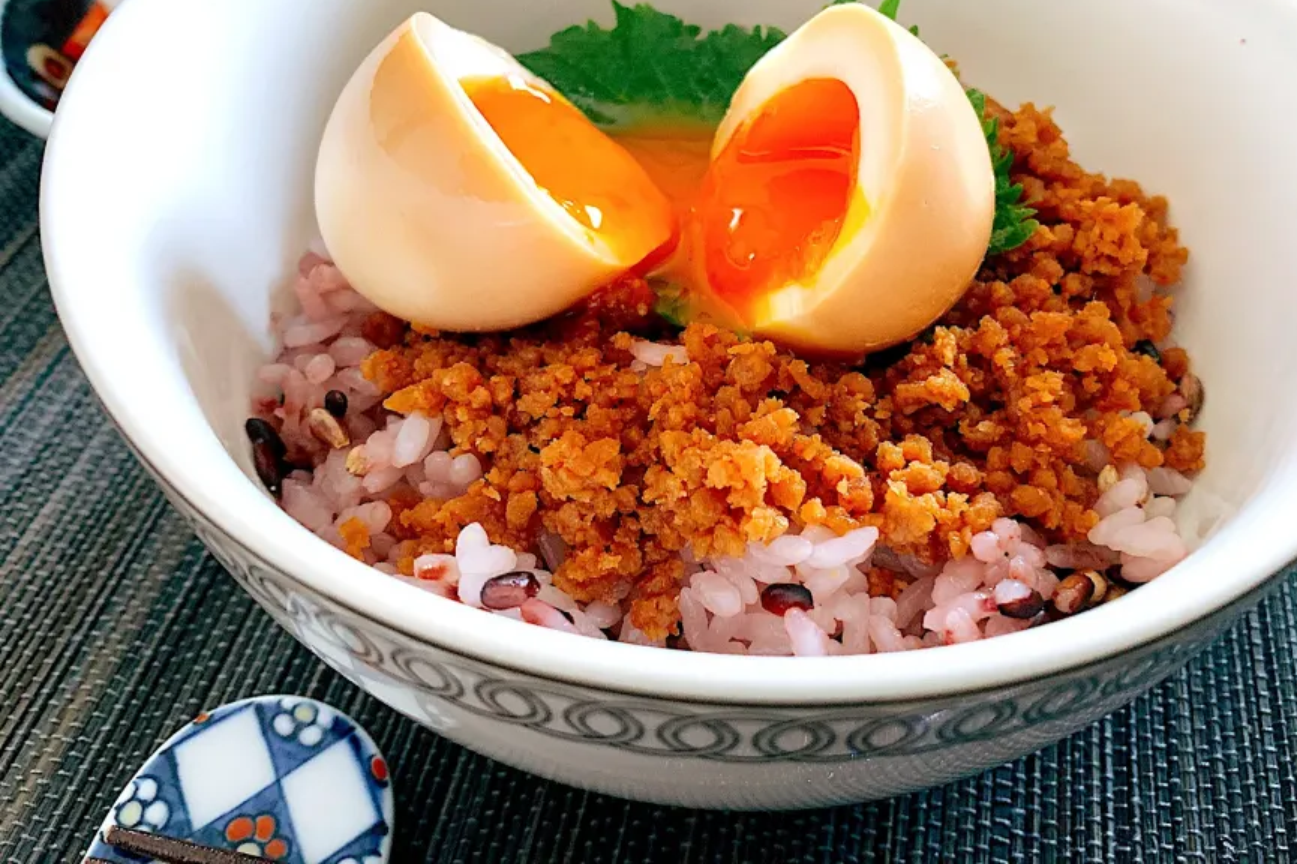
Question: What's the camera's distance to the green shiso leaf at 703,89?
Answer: 0.250 m

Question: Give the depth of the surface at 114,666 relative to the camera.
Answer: 0.217 m

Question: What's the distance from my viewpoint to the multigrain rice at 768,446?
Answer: 0.198 m

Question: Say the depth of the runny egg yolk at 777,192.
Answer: 0.220 m

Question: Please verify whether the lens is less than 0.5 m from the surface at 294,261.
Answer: yes

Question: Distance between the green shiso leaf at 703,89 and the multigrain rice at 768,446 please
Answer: 0.071 m

